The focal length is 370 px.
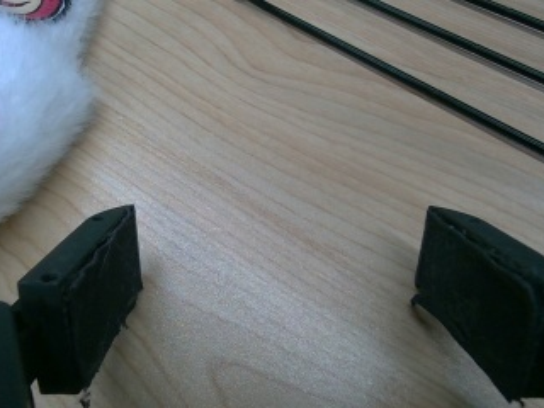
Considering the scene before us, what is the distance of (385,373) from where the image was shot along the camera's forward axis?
95 mm

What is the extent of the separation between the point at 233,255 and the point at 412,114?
8.2cm

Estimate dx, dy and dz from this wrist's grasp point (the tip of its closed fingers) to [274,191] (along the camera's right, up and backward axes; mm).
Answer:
(0, 10, -6)

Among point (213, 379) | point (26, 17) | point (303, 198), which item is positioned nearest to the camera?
point (213, 379)

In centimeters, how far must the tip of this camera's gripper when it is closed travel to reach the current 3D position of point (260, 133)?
3.6

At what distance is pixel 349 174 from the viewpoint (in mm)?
123

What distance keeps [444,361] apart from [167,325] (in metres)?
0.072

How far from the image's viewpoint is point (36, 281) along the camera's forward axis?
0.056 meters

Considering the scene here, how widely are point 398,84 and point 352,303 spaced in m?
0.087

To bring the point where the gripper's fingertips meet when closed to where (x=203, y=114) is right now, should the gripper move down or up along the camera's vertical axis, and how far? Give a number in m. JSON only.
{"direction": "up", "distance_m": 0.039}

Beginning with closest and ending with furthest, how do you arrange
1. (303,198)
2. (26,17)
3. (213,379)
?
1. (213,379)
2. (303,198)
3. (26,17)

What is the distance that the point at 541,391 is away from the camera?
0.063m

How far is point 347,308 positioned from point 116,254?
0.203 feet

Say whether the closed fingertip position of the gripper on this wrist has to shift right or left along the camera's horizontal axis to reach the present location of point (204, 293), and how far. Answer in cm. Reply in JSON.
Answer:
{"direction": "left", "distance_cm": 1.9}

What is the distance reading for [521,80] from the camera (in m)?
0.146

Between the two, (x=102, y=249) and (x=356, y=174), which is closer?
(x=102, y=249)

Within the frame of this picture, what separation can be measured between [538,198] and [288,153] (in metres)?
0.080

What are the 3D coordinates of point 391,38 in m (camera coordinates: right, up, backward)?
(0.049, 0.068, -0.156)

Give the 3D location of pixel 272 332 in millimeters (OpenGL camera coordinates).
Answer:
(0, -34, -98)

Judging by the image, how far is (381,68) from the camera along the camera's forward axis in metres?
0.147

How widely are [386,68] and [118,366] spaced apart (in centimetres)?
13.7

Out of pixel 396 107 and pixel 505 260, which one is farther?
pixel 396 107

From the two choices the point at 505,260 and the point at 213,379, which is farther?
the point at 213,379

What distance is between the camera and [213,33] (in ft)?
0.505

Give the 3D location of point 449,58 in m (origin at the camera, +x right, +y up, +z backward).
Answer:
(0.070, 0.057, -0.150)

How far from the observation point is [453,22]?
6.35 inches

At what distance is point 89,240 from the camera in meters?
0.070
